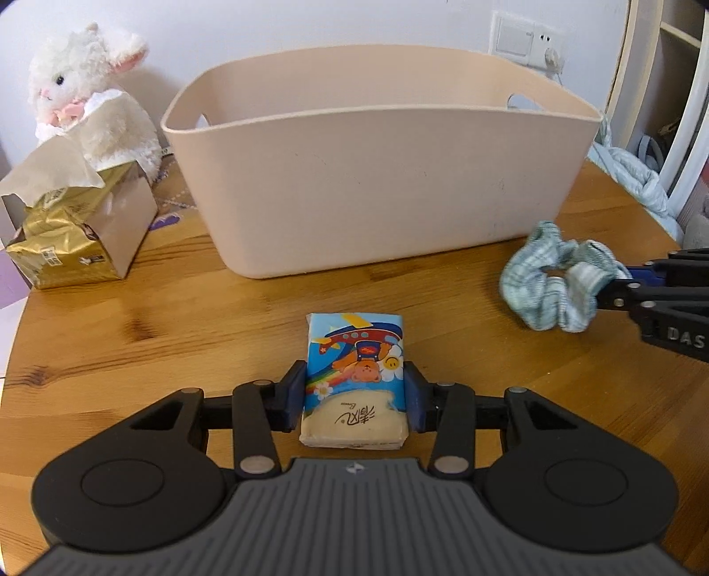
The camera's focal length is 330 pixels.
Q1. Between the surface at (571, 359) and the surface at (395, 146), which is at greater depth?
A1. the surface at (571, 359)

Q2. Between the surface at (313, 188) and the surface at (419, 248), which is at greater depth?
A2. the surface at (419, 248)

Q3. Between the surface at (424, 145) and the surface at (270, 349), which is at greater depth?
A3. the surface at (270, 349)

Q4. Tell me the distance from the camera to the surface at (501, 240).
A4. 23.8 centimetres

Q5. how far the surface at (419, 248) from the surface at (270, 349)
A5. 11.6 centimetres

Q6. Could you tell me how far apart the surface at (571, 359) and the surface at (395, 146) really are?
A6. 17.1 centimetres

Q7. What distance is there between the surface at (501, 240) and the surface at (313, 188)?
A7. 15.6 centimetres

